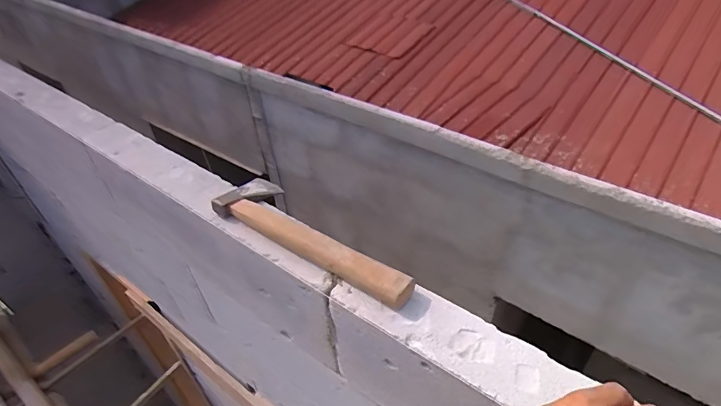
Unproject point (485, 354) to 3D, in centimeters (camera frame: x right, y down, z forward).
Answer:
(12.9, 15.5, 44.9)

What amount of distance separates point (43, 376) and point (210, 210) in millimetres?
1832

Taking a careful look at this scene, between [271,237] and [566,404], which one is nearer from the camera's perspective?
[566,404]

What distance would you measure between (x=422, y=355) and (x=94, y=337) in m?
1.950

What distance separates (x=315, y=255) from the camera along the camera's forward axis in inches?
21.57

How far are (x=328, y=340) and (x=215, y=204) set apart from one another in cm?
24.7

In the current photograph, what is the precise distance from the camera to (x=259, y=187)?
0.655 metres

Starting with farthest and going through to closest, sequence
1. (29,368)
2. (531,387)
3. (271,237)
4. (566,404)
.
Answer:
(29,368) > (271,237) > (531,387) > (566,404)

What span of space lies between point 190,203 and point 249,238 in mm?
122

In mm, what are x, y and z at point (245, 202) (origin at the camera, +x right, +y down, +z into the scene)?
(-163, -1, 616)

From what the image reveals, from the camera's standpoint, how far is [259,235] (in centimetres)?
59.9

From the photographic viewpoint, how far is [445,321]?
0.476 metres

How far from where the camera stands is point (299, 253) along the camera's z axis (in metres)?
0.563

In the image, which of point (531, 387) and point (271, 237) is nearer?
point (531, 387)

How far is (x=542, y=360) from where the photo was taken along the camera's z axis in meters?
0.438

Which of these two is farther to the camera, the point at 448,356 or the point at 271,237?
the point at 271,237

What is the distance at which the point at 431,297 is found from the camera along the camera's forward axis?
0.501 m

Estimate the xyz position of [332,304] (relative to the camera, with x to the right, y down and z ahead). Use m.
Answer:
(-0.033, 0.121, 0.523)

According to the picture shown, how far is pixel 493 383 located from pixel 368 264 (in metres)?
0.176

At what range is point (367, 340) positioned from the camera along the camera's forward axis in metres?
0.517

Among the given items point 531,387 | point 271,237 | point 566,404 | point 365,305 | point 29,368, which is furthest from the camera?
point 29,368

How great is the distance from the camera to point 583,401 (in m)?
0.348

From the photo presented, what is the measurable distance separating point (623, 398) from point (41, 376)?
225.5 cm
